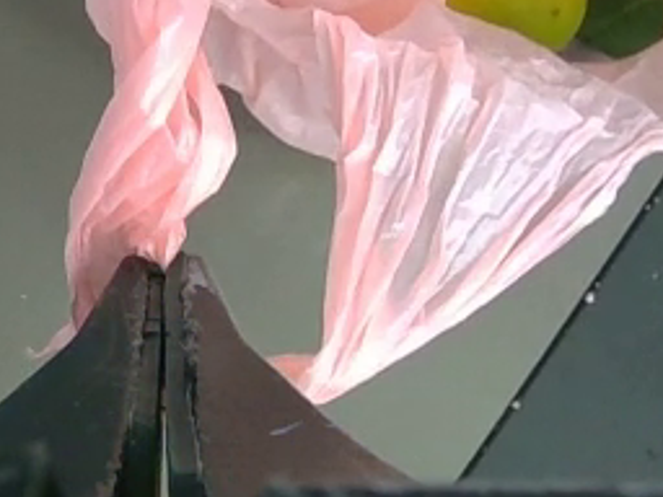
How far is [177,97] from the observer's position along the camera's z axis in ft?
0.431

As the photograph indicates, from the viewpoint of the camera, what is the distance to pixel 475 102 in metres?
0.169

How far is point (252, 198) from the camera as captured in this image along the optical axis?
1.156 ft

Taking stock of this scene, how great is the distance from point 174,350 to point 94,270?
32 mm

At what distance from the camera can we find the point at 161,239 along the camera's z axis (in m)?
0.135

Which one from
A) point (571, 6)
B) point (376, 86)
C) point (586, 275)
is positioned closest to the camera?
point (376, 86)

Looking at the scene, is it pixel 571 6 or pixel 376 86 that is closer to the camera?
pixel 376 86

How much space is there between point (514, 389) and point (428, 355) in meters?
0.040

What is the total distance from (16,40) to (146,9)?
20.1cm

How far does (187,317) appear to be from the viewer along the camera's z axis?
0.120 meters

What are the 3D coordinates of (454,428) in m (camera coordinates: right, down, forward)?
(0.043, 0.065, 0.393)

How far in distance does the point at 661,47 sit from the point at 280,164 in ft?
0.426

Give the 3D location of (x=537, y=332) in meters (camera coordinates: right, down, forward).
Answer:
(0.077, 0.031, 0.411)

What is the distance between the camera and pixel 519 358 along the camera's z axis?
407mm

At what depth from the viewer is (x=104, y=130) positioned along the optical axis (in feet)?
0.437

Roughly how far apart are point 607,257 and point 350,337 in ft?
0.934

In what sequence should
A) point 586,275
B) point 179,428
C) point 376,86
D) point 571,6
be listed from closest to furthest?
point 179,428 → point 376,86 → point 571,6 → point 586,275

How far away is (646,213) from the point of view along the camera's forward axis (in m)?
0.435

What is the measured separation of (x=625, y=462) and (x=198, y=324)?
1.116ft

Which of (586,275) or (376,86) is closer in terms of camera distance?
(376,86)

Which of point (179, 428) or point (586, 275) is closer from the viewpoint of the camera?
point (179, 428)

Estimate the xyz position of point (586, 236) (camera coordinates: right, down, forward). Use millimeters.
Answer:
(98, -6, 421)

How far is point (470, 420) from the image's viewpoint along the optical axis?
39.6 centimetres
